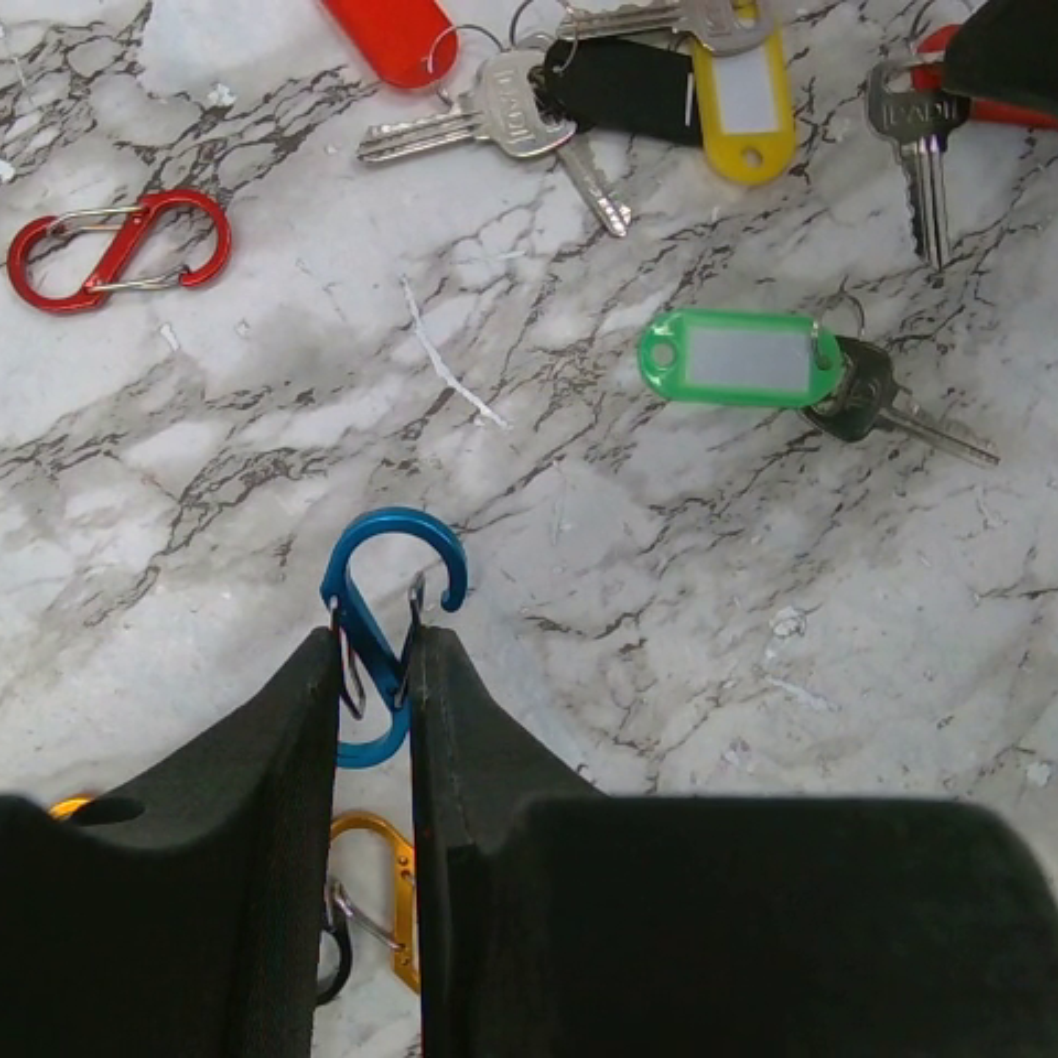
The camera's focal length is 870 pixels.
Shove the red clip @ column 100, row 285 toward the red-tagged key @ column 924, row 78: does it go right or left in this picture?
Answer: Right
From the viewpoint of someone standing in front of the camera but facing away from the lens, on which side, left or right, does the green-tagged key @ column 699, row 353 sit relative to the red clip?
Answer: Right
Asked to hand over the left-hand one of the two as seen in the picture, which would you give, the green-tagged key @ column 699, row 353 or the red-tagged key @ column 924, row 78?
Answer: The green-tagged key
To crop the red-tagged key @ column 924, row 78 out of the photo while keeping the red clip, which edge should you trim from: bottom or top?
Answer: Top
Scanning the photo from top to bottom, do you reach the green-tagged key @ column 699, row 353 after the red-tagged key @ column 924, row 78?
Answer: Yes
